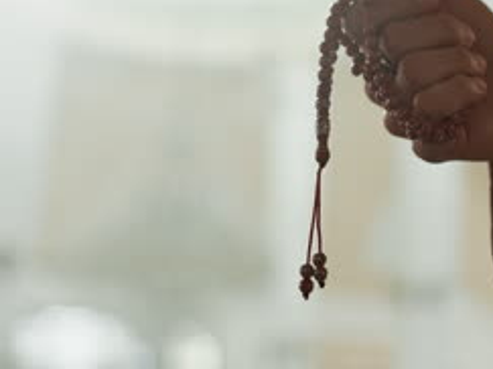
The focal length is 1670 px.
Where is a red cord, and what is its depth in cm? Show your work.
Location: (315, 217)
Edge pixels: (307, 262), (321, 167)
Apparent size = √((321 − 307)² + (262 − 167)²) = 96 px
True size ≈ 5.2 cm
Distance = focal length × true size ÷ apparent size = 1670 × 5.2 ÷ 96 = 90.5 cm
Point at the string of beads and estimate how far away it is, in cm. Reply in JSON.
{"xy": [378, 92], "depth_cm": 86.1}
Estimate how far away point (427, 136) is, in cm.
86.5
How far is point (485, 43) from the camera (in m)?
0.914
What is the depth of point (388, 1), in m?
0.848
